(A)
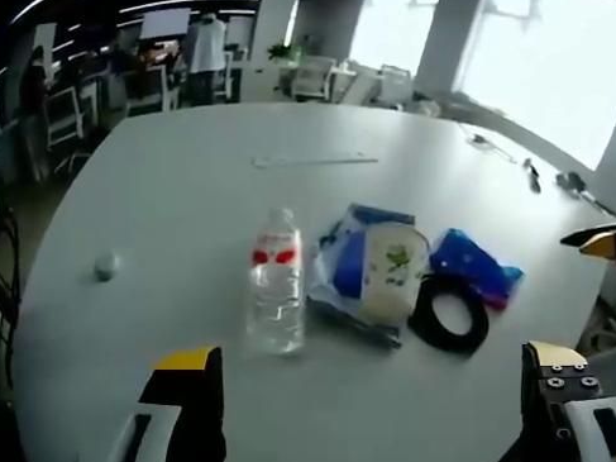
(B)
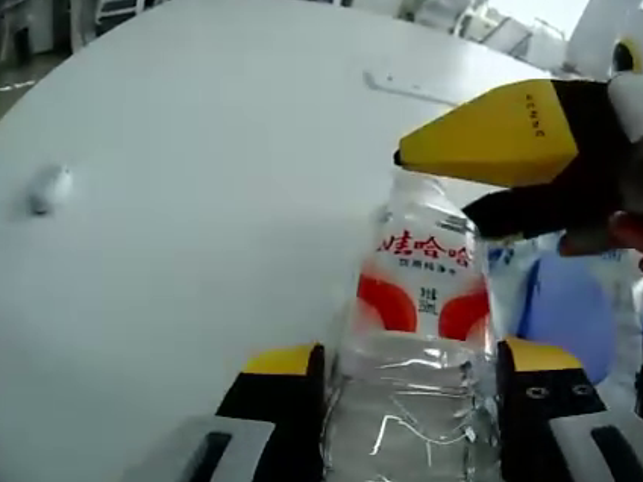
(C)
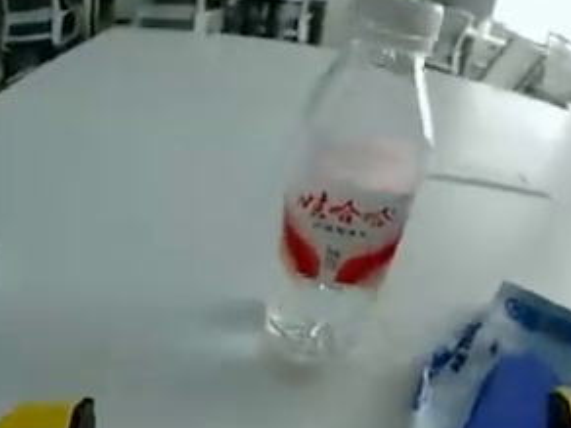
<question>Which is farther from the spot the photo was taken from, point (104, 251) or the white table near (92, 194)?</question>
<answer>white table near (92, 194)</answer>
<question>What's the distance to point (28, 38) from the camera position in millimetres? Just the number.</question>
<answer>2245</answer>
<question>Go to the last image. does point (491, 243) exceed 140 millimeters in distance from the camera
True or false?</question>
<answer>true</answer>
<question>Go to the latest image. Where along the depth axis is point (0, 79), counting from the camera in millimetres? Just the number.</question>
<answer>2517</answer>
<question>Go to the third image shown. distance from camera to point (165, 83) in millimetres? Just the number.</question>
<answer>547</answer>
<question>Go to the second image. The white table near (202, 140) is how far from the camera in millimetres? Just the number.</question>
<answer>217</answer>
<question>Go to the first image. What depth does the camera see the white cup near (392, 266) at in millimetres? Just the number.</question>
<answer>238</answer>
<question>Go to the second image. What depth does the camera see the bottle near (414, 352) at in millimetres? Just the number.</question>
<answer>86</answer>
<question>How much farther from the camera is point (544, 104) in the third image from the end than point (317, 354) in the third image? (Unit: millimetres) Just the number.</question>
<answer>1238</answer>
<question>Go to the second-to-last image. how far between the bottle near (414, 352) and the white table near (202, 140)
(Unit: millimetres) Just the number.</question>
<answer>203</answer>
